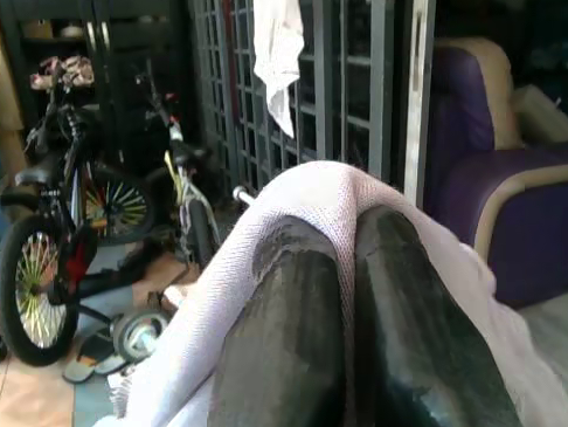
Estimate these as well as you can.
the garment at (x=195, y=358) z distance from camera: 0.097 meters
the surface at (x=347, y=243) camera range: 0.081 meters
the surface at (x=89, y=386) vs the surface at (x=275, y=12) depth delta: 0.425 meters
nearer item, the surface at (x=375, y=287) vs the surface at (x=196, y=348): the surface at (x=375, y=287)
range to the surface at (x=340, y=75): 1.060 meters
camera range to the surface at (x=406, y=139): 1.037 meters
range the garment at (x=195, y=358) to the surface at (x=89, y=386): 1.494 meters
